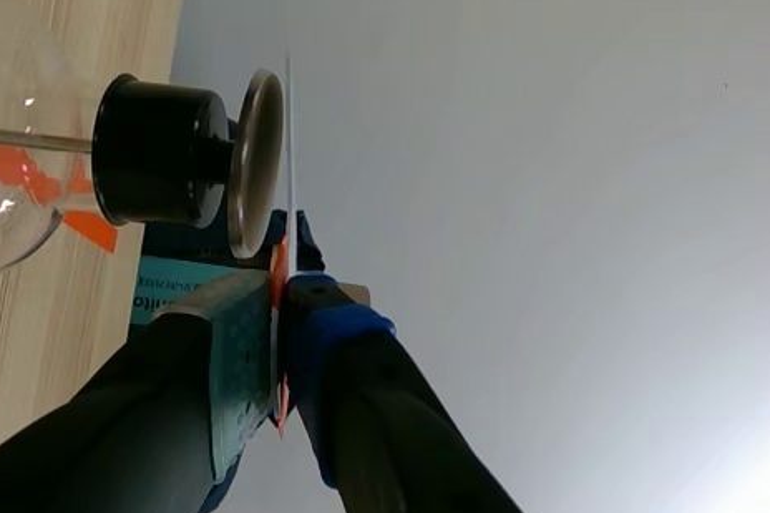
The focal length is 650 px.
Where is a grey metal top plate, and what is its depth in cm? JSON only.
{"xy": [256, 161], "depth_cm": 15.6}
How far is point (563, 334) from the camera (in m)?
1.22
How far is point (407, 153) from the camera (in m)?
1.08
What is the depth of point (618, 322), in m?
1.20
